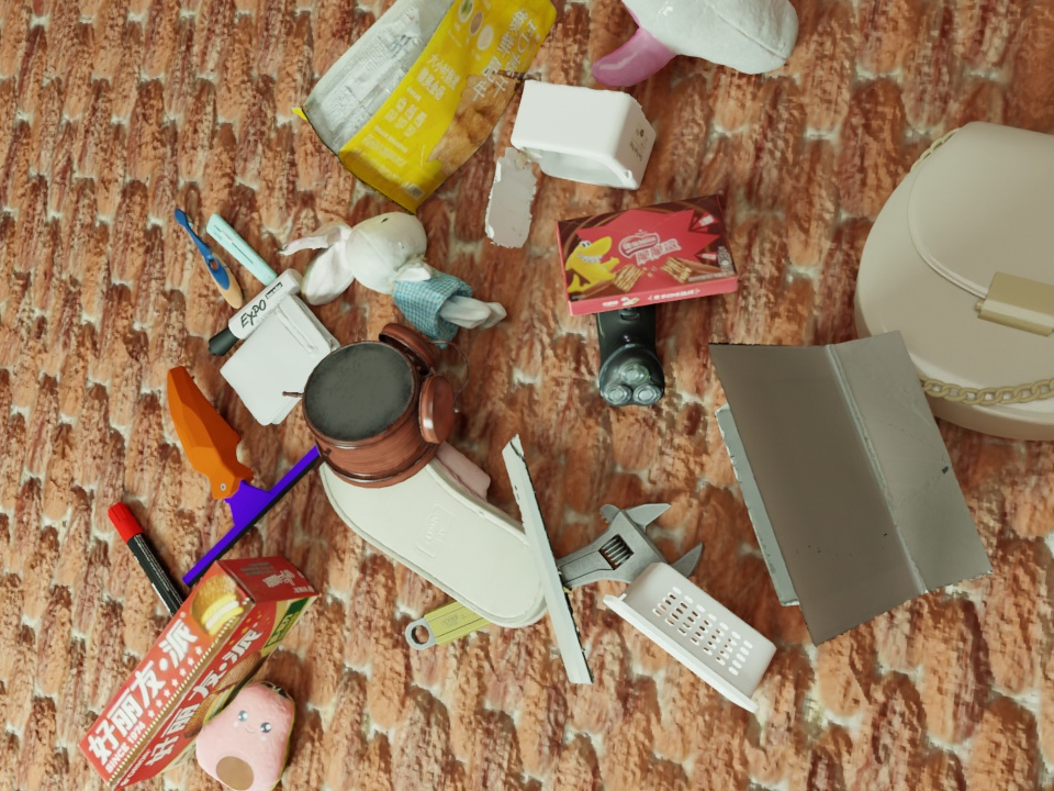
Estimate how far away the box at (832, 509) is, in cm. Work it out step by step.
Edges: (715, 342), (830, 640)
True size ≈ 19.6 cm
Size in the image = √((830 - 715)² + (640 - 342)²) = 319 px
Focal length ≈ 1010 px
Depth = focal length · true size / size in the image = 1010 · 19.6 / 319 = 62.1 cm
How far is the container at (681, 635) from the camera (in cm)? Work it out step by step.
Edges: (606, 595), (757, 709)
True size ≈ 14.6 cm
Size in the image = √((757 - 606)² + (709 - 595)²) = 189 px
Depth = focal length · true size / size in the image = 1010 · 14.6 / 189 = 78.0 cm
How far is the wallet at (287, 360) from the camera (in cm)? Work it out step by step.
Edges: (319, 321), (243, 404)
True size ≈ 11.0 cm
Size in the image = √((319 - 243)² + (404 - 321)²) = 113 px
Depth = focal length · true size / size in the image = 1010 · 11.0 / 113 = 98.3 cm
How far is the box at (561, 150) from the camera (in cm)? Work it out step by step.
Edges: (495, 164), (647, 164)
True size ≈ 12.8 cm
Size in the image = 647 - 495 = 152 px
Depth = focal length · true size / size in the image = 1010 · 12.8 / 152 = 85.1 cm
